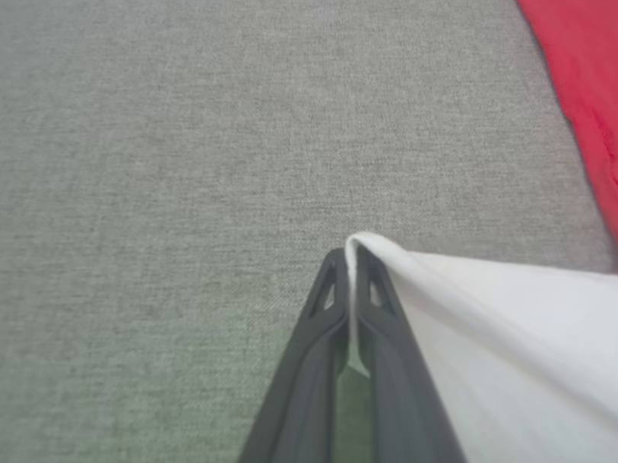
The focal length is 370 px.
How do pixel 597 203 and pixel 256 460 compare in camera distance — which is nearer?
pixel 256 460

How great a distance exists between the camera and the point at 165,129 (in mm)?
155

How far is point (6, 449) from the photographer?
10.7cm

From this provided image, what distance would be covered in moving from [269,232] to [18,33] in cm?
18.5

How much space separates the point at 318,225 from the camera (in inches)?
4.97

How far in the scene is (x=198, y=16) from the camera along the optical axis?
7.71 inches

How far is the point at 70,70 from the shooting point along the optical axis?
0.596 feet

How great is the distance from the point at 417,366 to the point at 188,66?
16.3 cm

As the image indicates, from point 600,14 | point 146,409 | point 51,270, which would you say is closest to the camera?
point 146,409

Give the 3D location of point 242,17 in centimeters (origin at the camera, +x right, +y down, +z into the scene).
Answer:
(-3.2, -10.7, 19.2)

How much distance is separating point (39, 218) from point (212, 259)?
6.4cm

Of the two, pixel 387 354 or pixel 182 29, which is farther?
pixel 182 29

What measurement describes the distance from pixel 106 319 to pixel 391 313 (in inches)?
3.45

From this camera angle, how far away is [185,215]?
13.4cm

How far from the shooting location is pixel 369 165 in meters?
0.136

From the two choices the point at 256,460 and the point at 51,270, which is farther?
the point at 51,270

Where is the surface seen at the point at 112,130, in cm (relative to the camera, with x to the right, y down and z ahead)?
(-7.6, -4.0, 15.8)

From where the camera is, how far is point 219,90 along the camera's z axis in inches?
6.43

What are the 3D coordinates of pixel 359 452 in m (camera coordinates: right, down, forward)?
(0.013, 0.057, 0.095)

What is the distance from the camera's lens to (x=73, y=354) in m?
0.116

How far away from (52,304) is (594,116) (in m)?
0.207

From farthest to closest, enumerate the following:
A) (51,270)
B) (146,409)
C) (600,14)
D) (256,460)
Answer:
(600,14), (51,270), (146,409), (256,460)
